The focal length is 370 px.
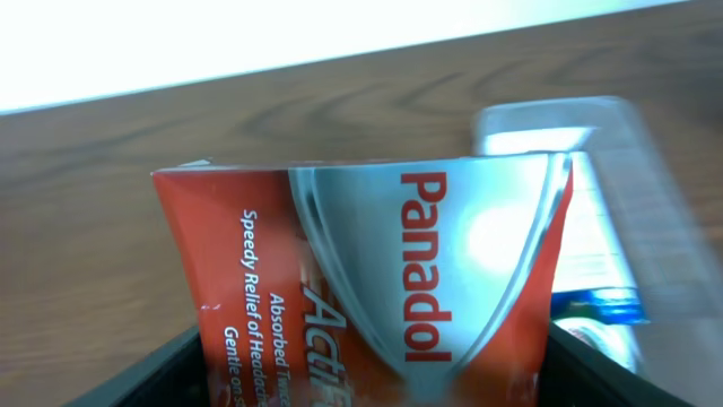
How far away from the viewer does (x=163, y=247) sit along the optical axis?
1.288ft

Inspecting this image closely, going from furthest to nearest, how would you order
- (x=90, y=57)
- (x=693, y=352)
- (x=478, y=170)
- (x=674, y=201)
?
(x=90, y=57), (x=674, y=201), (x=693, y=352), (x=478, y=170)

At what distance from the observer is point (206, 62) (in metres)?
0.478

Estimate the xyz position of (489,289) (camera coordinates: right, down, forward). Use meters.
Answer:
(0.022, 0.015, 0.065)

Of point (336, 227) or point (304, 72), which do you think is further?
point (304, 72)

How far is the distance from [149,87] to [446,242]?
1.833ft

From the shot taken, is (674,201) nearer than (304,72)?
Yes

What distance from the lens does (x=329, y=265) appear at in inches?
2.60

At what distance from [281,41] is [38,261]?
375 mm

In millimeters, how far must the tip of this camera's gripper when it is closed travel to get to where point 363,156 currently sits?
349

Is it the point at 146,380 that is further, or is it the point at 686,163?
the point at 686,163

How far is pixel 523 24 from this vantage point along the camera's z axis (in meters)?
0.512

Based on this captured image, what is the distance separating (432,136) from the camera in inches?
17.36

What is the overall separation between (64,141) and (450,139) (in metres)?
0.490

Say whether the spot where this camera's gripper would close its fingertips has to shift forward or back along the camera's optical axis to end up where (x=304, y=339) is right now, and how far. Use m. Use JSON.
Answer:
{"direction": "back", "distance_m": 0.025}

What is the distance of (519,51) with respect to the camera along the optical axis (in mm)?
497

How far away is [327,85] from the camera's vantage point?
48.8 cm

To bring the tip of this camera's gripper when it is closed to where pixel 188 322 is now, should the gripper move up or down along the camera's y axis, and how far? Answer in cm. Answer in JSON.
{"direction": "down", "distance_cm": 8.1}

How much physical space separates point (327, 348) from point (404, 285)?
20mm

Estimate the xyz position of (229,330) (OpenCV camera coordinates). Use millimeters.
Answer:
(-27, 25, 72)

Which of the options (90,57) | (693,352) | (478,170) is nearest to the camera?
(478,170)

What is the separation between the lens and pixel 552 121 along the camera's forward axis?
346 mm

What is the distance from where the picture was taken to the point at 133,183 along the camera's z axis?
0.433 meters

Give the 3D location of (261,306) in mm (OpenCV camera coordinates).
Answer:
(-20, 20, 70)

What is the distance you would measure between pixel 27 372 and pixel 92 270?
10.1cm

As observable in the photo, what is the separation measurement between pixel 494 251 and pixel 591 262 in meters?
0.320

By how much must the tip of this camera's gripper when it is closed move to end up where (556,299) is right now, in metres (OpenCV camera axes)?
(0.165, 0.047, 0.216)
